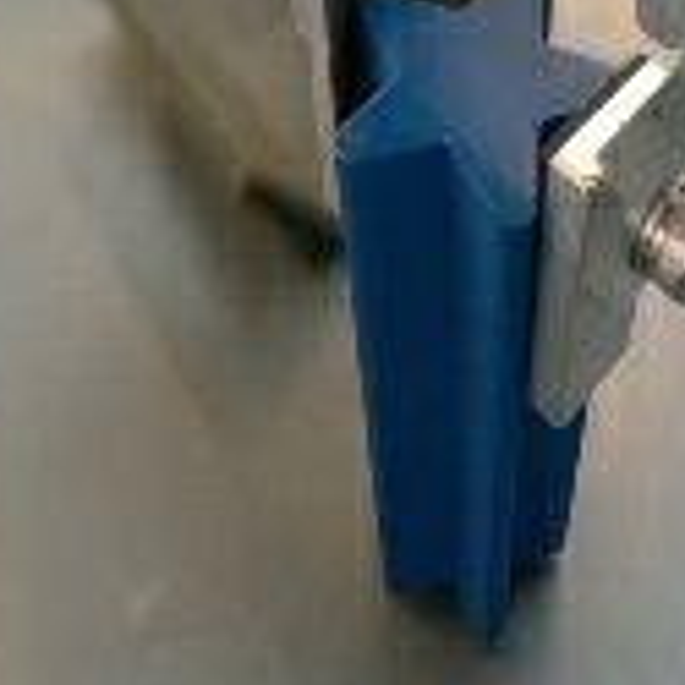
Identify whichever of the surface at 342,353 and the surface at 413,512 lies farther from the camera.
A. the surface at 413,512
B. the surface at 342,353
B
Estimate the distance that separates the surface at 413,512 and the surface at 13,35.
A. 14.7 inches
B. 9.2 inches
C. 23.5 inches
D. 5.7 inches
B
From the camera's point of view, which is nearer: the surface at 194,583 or the surface at 145,73?
A. the surface at 194,583
B. the surface at 145,73
A
Which sits closer to the camera, the surface at 594,227 or the surface at 13,35, in this frame?
A. the surface at 13,35
B. the surface at 594,227
B
Could you work out the distance between the surface at 194,583 and the surface at 41,112?
A. 6.1 inches
B. 4.2 inches
A
what is distance of the surface at 41,112 to the camera
A. 12.0 inches
B. 25.3 inches
A
